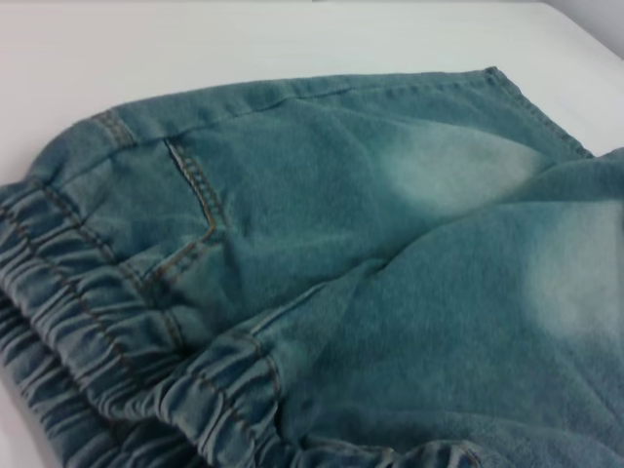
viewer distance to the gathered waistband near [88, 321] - 8.8 inches
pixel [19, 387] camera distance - 8.2 inches
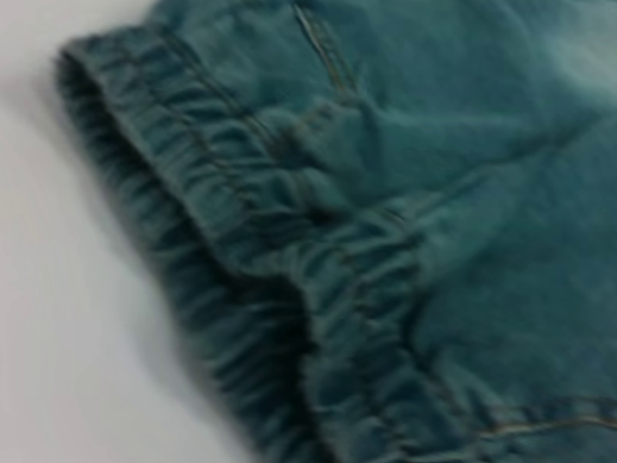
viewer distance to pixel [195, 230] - 9.2 inches
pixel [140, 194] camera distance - 9.3 inches
